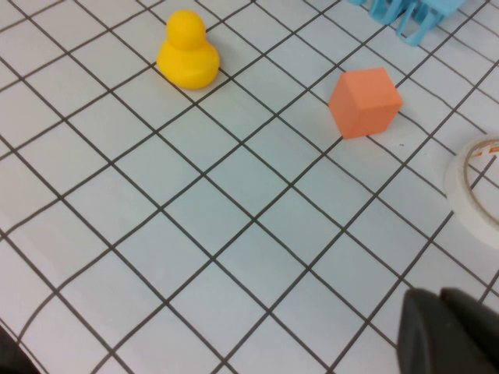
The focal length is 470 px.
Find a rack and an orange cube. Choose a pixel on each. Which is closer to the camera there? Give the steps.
Rack: at (414, 16), depth ~ 45.4 cm
Orange cube: at (365, 100), depth ~ 34.7 cm
Depths: 34.7 < 45.4
Closer to the camera: orange cube
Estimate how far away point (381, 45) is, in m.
0.44
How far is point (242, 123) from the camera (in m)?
0.37
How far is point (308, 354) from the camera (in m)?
0.29
